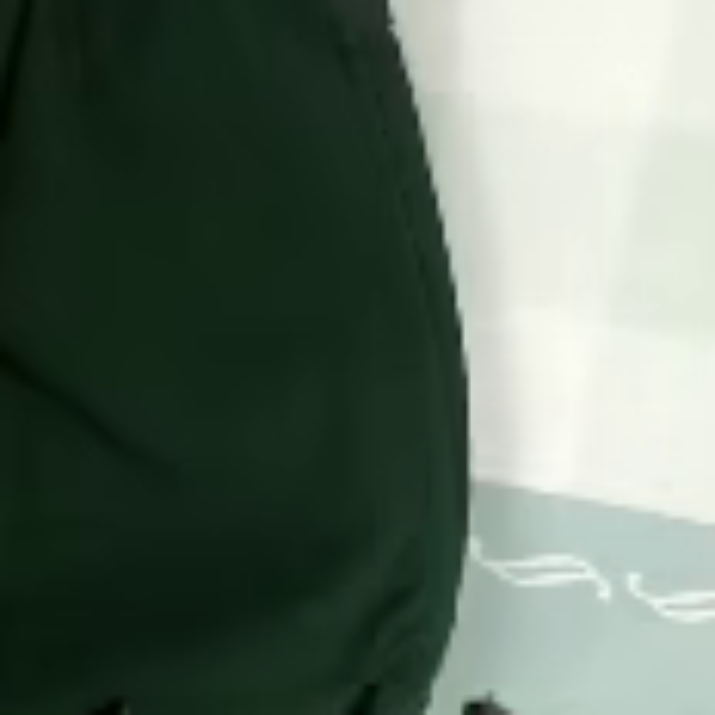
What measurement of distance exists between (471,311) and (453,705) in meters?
0.102

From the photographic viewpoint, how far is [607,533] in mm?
323

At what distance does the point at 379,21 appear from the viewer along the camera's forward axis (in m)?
0.287

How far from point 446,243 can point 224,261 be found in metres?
0.048

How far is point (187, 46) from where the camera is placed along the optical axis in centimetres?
29.0

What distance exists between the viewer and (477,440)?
32.1cm

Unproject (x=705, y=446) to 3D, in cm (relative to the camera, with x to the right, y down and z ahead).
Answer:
(7.6, 2.0, 31.3)

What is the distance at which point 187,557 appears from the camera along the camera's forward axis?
0.315 meters

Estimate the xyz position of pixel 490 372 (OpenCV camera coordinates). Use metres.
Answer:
(0.029, 0.004, 0.315)

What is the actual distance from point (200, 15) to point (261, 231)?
45mm

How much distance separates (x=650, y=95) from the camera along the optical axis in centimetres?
29.1

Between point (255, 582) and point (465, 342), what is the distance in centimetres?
7.1

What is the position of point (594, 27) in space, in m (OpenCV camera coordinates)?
(0.047, -0.065, 0.289)

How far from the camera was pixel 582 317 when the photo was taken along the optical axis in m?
0.308

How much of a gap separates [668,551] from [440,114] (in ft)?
0.365

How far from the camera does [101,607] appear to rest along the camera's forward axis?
319mm

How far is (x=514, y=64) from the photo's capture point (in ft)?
0.962

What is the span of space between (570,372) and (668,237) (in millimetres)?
36
